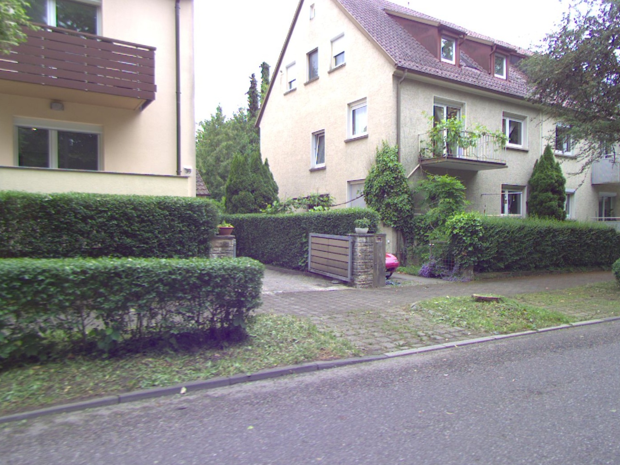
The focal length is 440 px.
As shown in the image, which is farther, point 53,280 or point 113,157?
point 113,157

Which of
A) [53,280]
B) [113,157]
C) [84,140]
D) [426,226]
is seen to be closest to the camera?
[53,280]

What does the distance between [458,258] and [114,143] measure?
9564 millimetres

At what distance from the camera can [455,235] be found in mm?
12776

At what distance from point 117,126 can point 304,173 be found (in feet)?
34.1

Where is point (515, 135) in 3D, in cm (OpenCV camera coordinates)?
(954, -434, 2083)

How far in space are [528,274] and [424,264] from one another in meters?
3.13

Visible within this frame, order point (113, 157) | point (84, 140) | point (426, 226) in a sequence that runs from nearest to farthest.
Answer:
point (113, 157)
point (84, 140)
point (426, 226)

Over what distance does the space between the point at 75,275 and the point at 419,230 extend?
12.5 m

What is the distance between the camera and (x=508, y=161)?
18.9m

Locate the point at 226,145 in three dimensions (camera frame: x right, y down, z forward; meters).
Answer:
(-5.57, -5.58, 29.27)

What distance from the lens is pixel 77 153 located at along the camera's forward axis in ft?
43.6

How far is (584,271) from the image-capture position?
15.1 metres

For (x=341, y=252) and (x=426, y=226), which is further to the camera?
(x=426, y=226)

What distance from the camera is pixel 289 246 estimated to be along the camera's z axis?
13672 mm

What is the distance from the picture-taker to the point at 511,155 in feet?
62.3

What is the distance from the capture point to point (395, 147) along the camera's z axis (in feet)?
50.0

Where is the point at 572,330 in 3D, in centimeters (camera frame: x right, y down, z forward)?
(398, 143, 683)

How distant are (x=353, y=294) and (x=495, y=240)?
6.54 meters

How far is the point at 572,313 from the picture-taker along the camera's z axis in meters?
8.01

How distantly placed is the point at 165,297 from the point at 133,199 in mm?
3551

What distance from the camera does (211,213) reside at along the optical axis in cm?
846

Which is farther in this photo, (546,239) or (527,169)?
(527,169)
